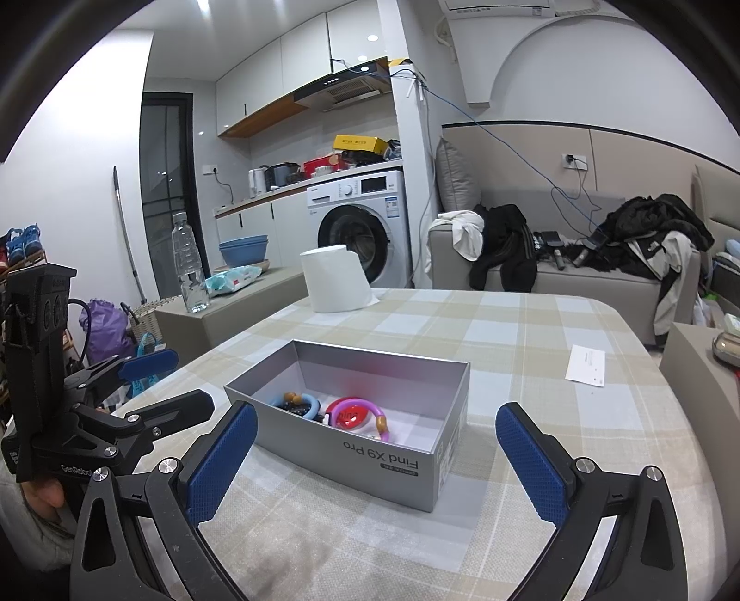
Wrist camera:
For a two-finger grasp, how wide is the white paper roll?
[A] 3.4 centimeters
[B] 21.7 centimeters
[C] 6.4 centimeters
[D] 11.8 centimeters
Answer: [D] 11.8 centimeters
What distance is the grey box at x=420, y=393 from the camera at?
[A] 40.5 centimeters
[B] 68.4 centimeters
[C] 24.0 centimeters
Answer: [C] 24.0 centimeters
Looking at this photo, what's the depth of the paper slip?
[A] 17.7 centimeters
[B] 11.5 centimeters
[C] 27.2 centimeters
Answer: [C] 27.2 centimeters
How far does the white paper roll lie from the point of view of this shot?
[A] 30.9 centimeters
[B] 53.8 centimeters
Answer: [B] 53.8 centimeters
